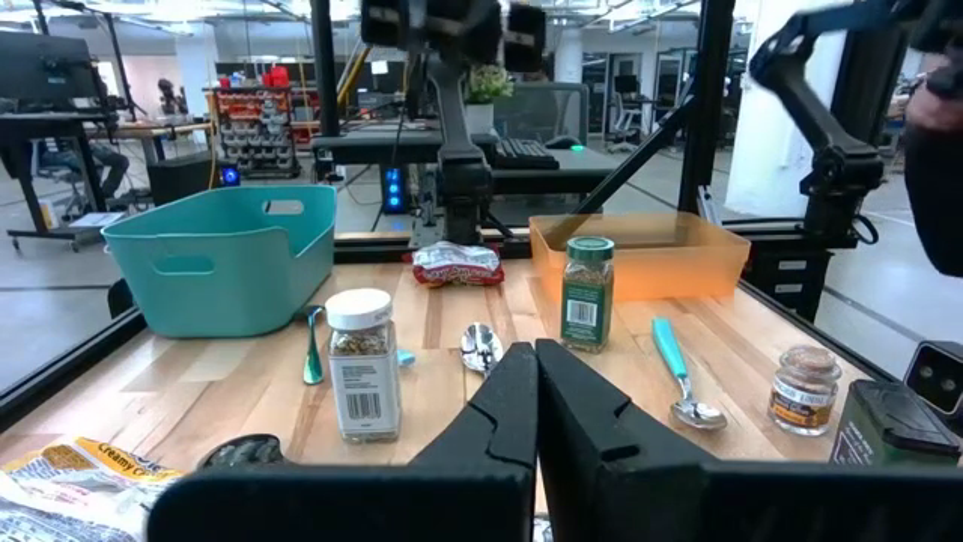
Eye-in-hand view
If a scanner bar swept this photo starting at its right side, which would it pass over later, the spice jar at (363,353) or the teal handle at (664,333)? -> the spice jar
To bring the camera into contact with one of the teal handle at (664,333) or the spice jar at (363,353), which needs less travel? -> the spice jar
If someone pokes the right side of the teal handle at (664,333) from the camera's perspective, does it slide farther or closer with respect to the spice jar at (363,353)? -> closer
